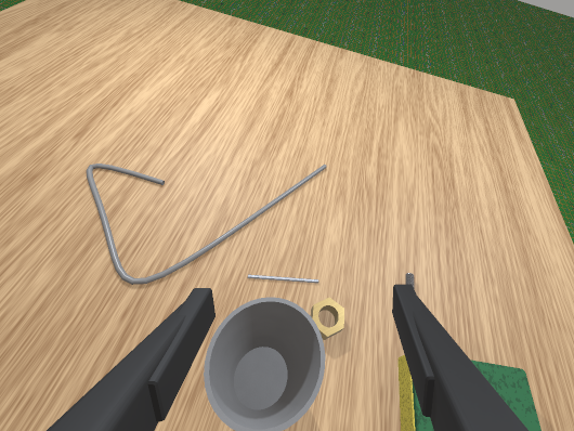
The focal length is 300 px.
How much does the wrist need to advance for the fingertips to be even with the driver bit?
0.191 m

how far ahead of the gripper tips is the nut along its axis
0.165 m

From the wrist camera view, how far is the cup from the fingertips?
0.212 m

